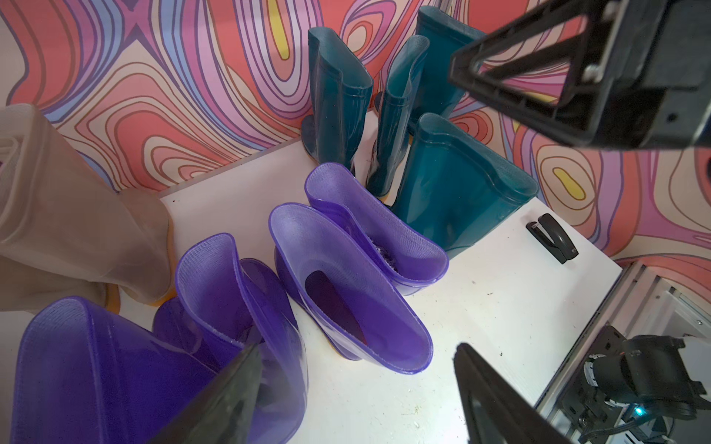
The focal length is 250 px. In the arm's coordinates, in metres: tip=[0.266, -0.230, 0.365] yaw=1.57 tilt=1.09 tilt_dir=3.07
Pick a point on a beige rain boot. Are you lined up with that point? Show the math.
Beige rain boot: at (75, 230)
Spot straight below the gripper: (328, 395)
Gap right in the picture ≈ -0.276 m
Gap up in the picture ≈ 0.128 m
Picture right, in the arm's axes = (cos(yaw), sin(yaw)) = (cos(1.57), sin(1.57)) = (0.001, 1.000)
Picture up, in the arm's axes = (-sin(yaw), cos(yaw)) = (-1.000, 0.001)
Move = gap right × picture right + gap up × picture up = -0.276 × (0.001, 1.000) + 0.128 × (-1.000, 0.001) = (-0.128, -0.276) m
New position = tip + move = (0.266, -0.230) + (-0.128, -0.276) = (0.138, -0.506) m
Distance to move = √((-0.128)² + (-0.276)²) = 0.304 m
Lined up (within 0.02 m)? 0.304 ≥ 0.02, so no
